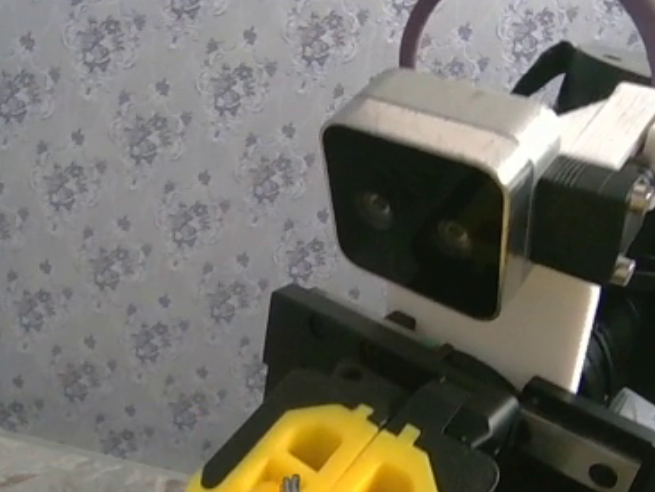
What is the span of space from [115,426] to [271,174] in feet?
1.028

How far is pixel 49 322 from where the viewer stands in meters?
0.665

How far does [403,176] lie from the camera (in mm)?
138

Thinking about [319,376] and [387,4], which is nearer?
[319,376]

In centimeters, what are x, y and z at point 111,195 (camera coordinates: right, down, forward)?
(-19.6, -4.5, 63.2)

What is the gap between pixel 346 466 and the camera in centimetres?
14.2

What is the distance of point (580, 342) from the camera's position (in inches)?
6.37

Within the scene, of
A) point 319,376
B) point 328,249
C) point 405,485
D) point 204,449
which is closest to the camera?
point 405,485

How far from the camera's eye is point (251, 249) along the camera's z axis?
668mm

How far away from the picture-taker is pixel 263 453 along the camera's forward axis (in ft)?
0.477

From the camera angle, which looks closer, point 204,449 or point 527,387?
point 527,387

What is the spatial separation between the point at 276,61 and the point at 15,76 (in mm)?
222

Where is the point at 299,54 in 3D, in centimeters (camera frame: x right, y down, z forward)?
(-2.5, -16.4, 61.4)

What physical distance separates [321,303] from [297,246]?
1.606 feet

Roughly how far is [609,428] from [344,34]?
50.7 centimetres

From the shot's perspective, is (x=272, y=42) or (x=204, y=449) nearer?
(x=272, y=42)

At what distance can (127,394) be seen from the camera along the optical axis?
2.308 feet

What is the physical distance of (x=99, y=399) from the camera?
700 mm

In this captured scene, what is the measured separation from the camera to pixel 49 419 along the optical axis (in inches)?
27.59

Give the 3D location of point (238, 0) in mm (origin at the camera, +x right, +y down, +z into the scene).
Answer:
(-74, -203, 592)

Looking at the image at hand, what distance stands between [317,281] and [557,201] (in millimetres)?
559

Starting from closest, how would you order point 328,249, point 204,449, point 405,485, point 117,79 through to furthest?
point 405,485
point 117,79
point 328,249
point 204,449

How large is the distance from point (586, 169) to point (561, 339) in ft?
0.149
